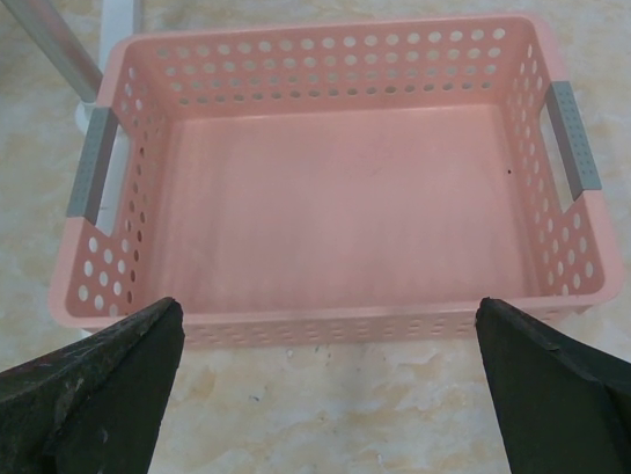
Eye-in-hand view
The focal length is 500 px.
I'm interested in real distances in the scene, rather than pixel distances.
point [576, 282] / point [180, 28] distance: 406 mm.
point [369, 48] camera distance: 352 mm.
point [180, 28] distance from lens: 476 mm.
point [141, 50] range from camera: 356 mm.
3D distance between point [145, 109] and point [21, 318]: 169 mm.
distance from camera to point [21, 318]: 356 mm.
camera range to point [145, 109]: 369 mm.
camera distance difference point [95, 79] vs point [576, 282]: 107 mm.
